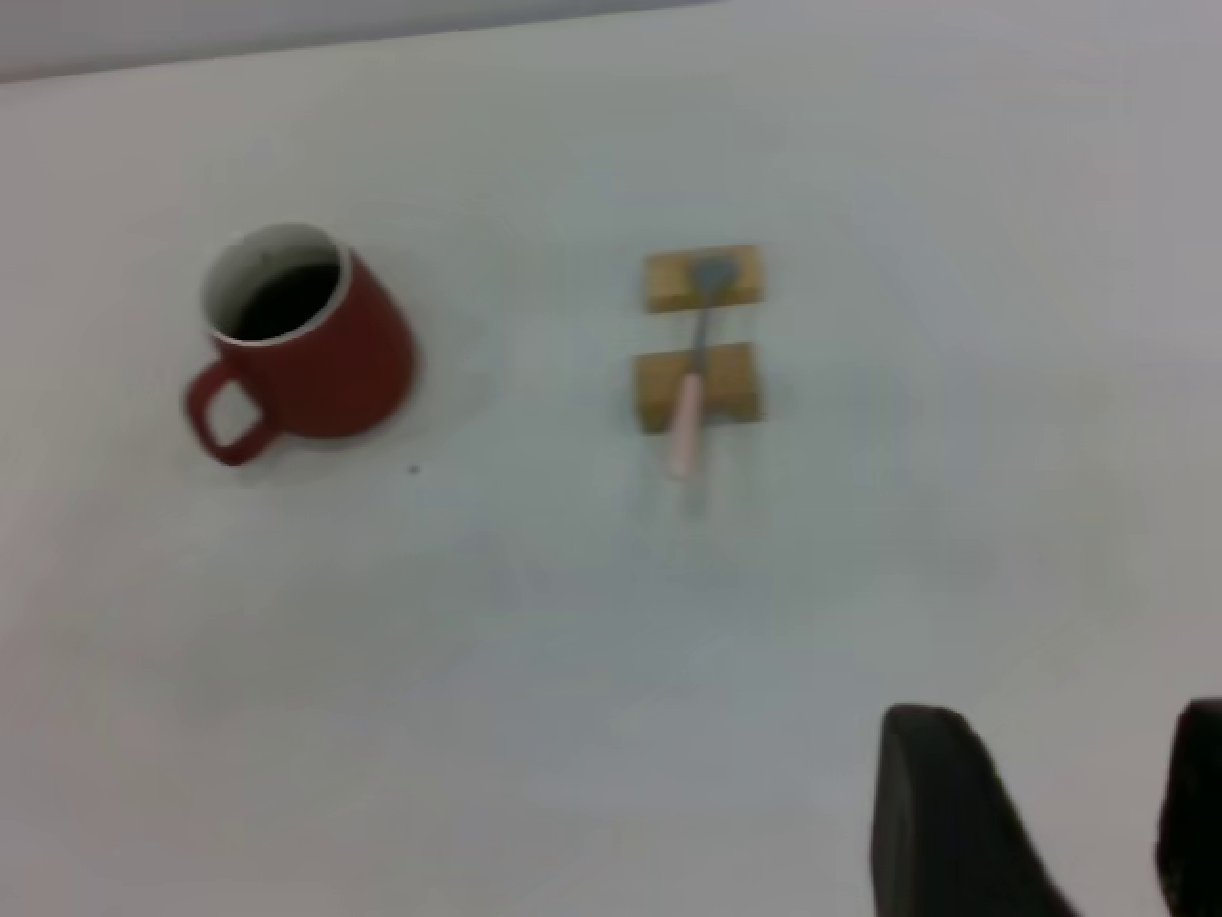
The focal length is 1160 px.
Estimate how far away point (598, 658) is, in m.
0.528
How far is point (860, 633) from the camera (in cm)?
51.1
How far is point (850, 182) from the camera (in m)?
0.638
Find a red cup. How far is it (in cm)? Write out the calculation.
Pixel: (325, 381)
Edge pixels: (260, 231), (316, 436)
Span in pixels = √((316 − 260)² + (436 − 231)²) = 213 px
Actual span ≈ 10.6 cm
Depth = focal length × actual span ÷ span in pixels = 1160 × 10.6 ÷ 213 = 57.7 cm
